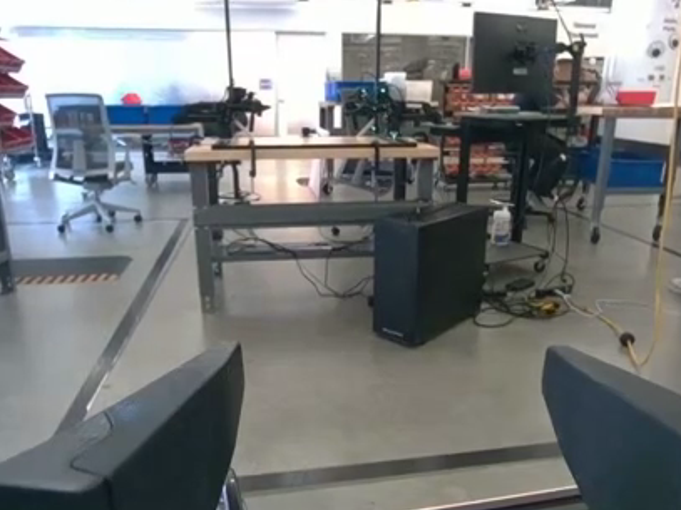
> How far into the scene is the spot at pixel (414, 343), counting from the camera? I need it in metres.
2.18 m
> Depth comparison between the spot at pixel (404, 255) and the spot at pixel (631, 161): which is farther?
the spot at pixel (631, 161)
> How far does the camera sit from the spot at pixel (136, 403)? I need it in metres.
0.08 m
> If you stretched a string from the spot at pixel (489, 323) straight to the spot at pixel (631, 161), how long would it be? I need it in metres.
2.41 m
